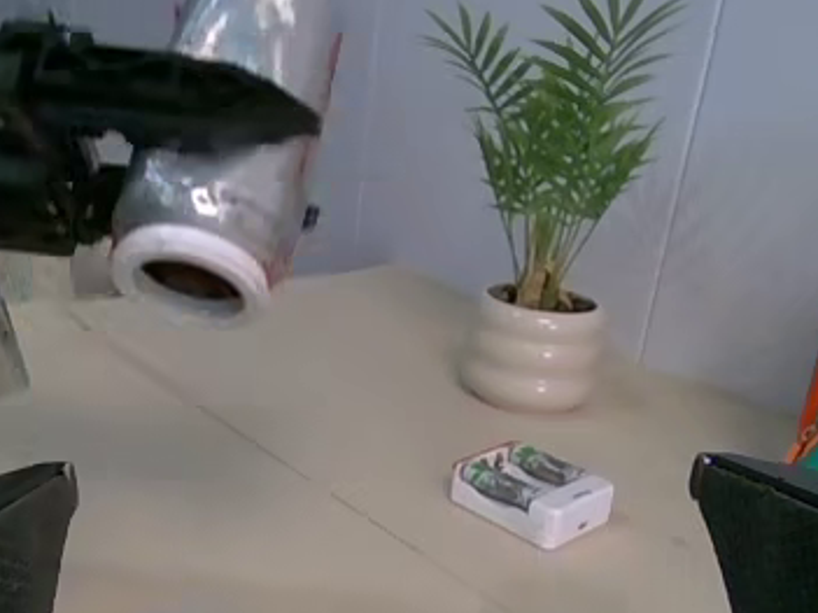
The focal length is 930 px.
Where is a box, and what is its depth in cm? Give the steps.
Pixel: (546, 499)
Endpoints: (466, 459), (599, 526)
Span in the image = √((599 − 466)² + (526 − 459)²) = 149 px
Physical span ≈ 8.2 cm
Distance = focal length × physical span / span in the image = 930 × 8.2 / 149 = 51.2 cm
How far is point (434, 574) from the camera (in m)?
0.462
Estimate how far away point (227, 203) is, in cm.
27.5
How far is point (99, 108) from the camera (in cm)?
26.8
